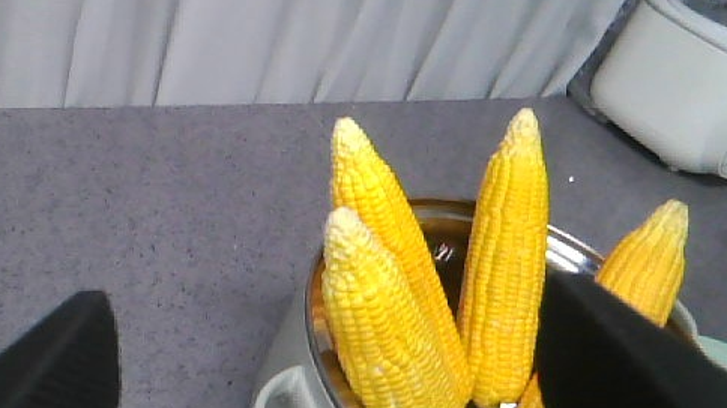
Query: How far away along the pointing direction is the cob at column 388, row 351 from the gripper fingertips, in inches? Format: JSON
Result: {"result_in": 6.9}
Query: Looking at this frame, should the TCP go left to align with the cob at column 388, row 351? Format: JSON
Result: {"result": false}
